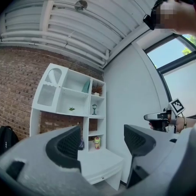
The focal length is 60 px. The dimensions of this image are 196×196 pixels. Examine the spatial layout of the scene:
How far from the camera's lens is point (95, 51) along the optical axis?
1.061 m

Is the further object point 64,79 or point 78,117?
point 78,117

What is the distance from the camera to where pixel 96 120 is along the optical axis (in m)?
1.155

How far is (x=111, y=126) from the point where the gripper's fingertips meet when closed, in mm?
1037

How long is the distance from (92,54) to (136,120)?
165.5 cm

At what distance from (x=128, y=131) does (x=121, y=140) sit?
0.957 m

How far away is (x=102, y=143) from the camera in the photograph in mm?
783

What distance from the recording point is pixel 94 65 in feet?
5.036

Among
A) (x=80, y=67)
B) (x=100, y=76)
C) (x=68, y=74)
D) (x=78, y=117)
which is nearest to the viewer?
(x=68, y=74)

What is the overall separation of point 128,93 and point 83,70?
45.08 inches

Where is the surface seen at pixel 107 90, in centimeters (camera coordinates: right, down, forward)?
(22.2, -18.8, 135.2)

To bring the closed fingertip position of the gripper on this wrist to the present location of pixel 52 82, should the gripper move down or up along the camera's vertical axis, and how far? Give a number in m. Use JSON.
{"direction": "up", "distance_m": 0.254}

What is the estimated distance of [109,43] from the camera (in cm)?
117.1

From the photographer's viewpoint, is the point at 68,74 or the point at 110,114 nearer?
the point at 68,74

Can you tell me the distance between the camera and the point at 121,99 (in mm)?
928

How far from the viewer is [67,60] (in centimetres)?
117.0

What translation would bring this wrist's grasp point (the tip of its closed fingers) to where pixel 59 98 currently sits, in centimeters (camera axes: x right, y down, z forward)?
(-52.7, -4.5, 59.1)

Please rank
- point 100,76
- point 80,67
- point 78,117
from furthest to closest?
point 100,76 > point 80,67 > point 78,117

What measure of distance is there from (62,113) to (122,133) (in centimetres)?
88.2

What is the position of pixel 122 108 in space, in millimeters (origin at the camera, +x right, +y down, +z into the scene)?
(402, 166, 870)

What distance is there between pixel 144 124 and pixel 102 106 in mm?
693

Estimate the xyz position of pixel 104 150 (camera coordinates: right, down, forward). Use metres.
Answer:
(0.074, 0.771, 0.669)

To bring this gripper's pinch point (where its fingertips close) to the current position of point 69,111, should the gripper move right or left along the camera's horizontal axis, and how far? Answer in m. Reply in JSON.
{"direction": "left", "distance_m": 0.410}

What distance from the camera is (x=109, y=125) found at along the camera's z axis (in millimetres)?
1044

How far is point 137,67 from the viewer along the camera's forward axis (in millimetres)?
749

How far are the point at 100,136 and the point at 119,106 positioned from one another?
1.941ft

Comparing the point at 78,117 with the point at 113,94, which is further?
the point at 113,94
